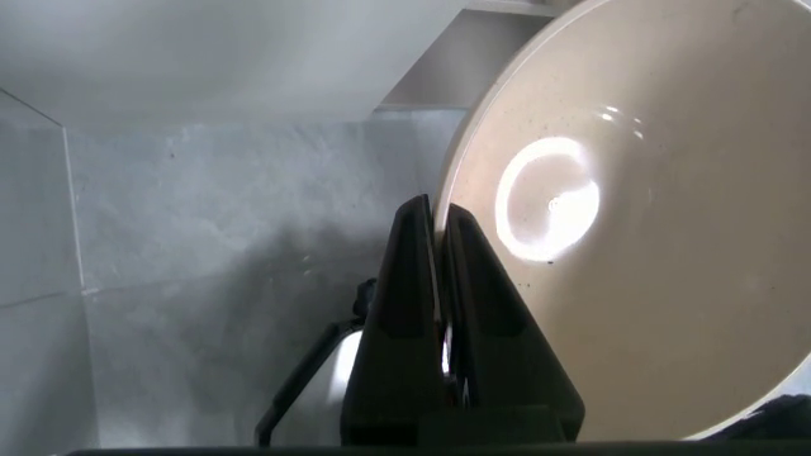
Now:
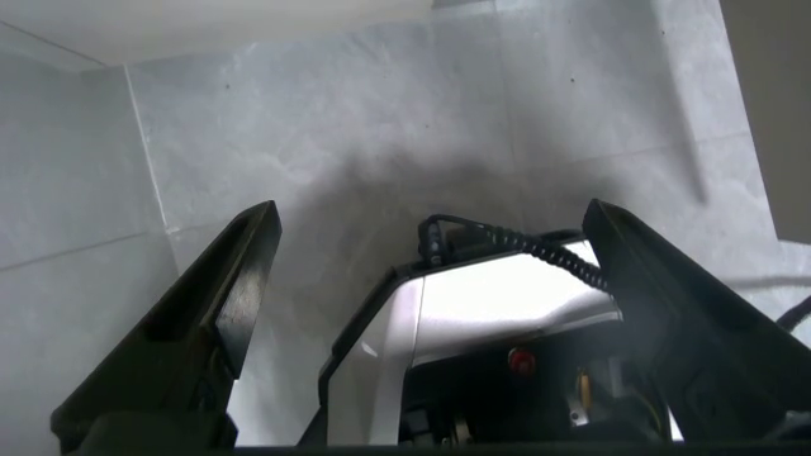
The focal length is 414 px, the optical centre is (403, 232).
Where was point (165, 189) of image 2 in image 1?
[89, 248]
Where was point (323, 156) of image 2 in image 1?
[260, 225]
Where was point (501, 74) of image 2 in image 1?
[415, 168]
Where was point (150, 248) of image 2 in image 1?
[67, 309]
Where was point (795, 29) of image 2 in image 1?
hidden
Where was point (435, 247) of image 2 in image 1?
[371, 307]
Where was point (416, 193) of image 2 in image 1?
[342, 262]
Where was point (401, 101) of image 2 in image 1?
[333, 183]
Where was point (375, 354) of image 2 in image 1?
[316, 404]
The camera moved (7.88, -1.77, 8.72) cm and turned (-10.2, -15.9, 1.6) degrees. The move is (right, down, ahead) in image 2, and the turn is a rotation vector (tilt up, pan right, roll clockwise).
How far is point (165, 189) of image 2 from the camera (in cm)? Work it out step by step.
Same point in image 1: (89, 248)
Lens distortion: small
Without the rotation = (89, 248) rotated by (10.2, 15.9, -1.6) degrees = (240, 183)
Shift in x = 240 - 165 = 75 px
Pixels from centre = 240 - 403 = -163 px
Depth = (focal length · move right - pixels from centre · move ahead) / shift = (414 · 7.88 - (-163) · 8.72) / 75 = (3262.32 - (-1421.36)) / 75 = 4683.68 / 75 = 62.4 cm
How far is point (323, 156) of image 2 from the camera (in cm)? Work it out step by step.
Same point in image 1: (260, 225)
Lens distortion: small
Without the rotation = (260, 225) rotated by (10.2, 15.9, -1.6) degrees = (378, 155)
Shift in x = 378 - 323 = 55 px
Pixels from centre = 378 - 403 = -25 px
Depth = (focal length · move right - pixels from centre · move ahead) / shift = (414 · 7.88 - (-25) · 8.72) / 55 = (3262.32 - (-218)) / 55 = 3480.32 / 55 = 63.3 cm
